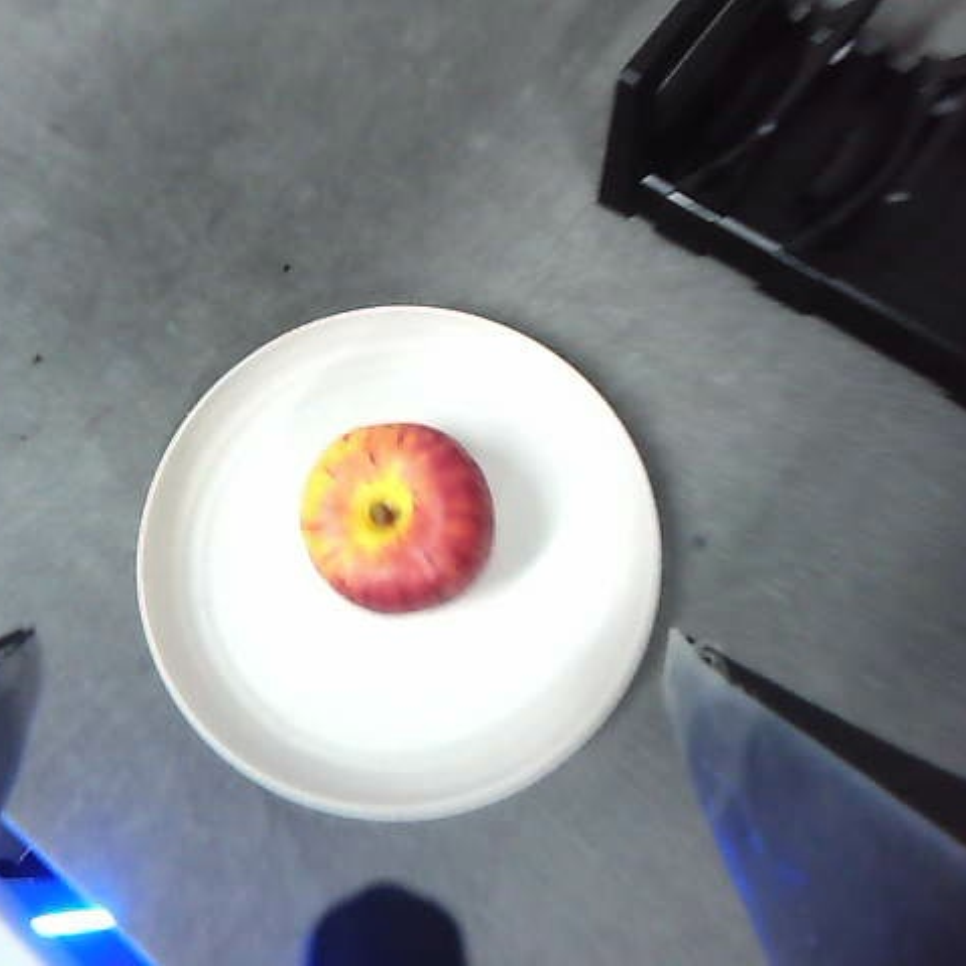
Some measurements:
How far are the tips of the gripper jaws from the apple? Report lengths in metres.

The fingertips are 0.181 m from the apple.

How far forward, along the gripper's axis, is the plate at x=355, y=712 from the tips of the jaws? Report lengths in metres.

Around 0.177 m to go.

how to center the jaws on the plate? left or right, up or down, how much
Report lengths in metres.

Roughly 0.007 m to the left and 0.137 m down.

